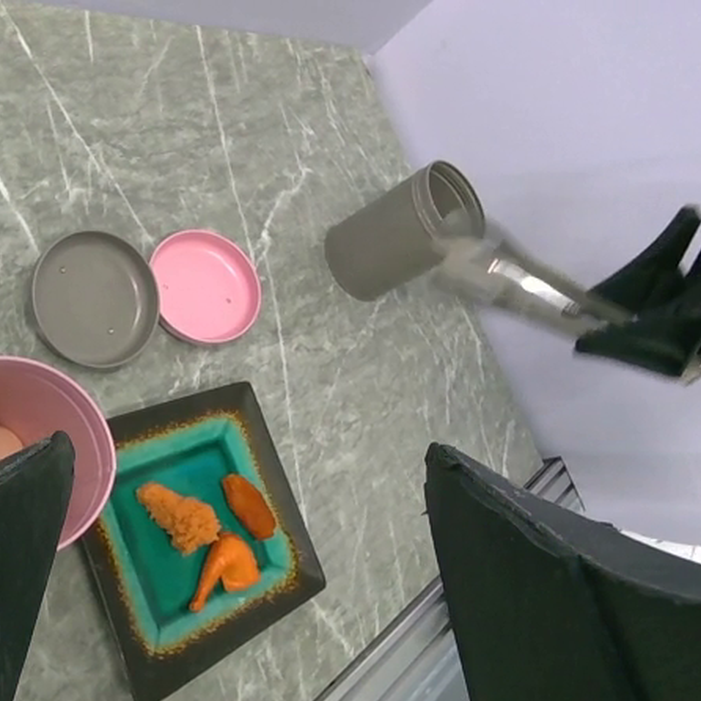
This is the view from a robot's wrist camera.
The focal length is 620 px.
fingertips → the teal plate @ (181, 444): 39 centimeters
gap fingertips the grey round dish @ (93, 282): 41 centimeters
